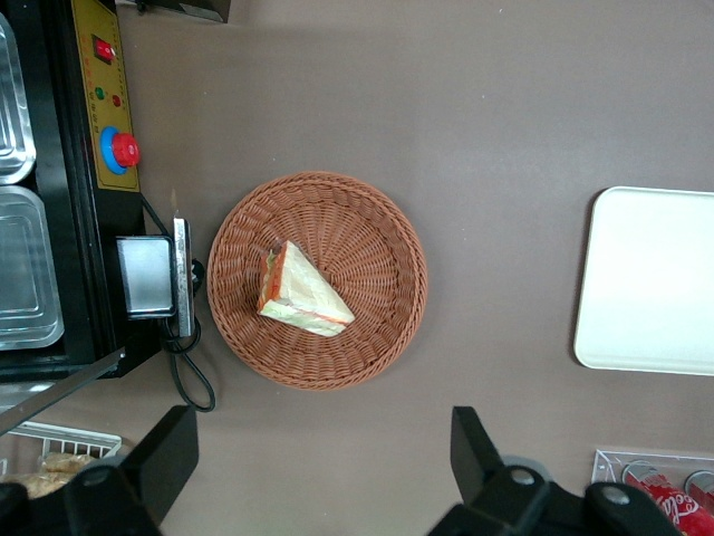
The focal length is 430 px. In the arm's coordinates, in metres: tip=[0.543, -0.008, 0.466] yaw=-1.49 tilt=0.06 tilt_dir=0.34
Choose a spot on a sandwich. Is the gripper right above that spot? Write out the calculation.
Sandwich: at (298, 298)
Spot straight below the gripper: (354, 276)
Error right in the picture ≈ -0.064 m
Error up in the picture ≈ -0.015 m
Picture right, in the arm's axes = (cos(yaw), sin(yaw)) = (cos(-1.49), sin(-1.49)) = (0.081, -0.997)
Picture up, in the arm's axes = (-sin(yaw), cos(yaw)) = (0.997, 0.081)
Move = error right * picture right + error up * picture up = -0.064 * (0.081, -0.997) + (-0.015) * (0.997, 0.081) = (-0.020, 0.063) m
New position = tip + move = (0.543, -0.008) + (-0.020, 0.063) = (0.523, 0.055) m
Length of the move = sqrt((-0.020)^2 + 0.063^2) = 0.066 m
Lined up (within 0.02 m)? 0.066 >= 0.02, so no
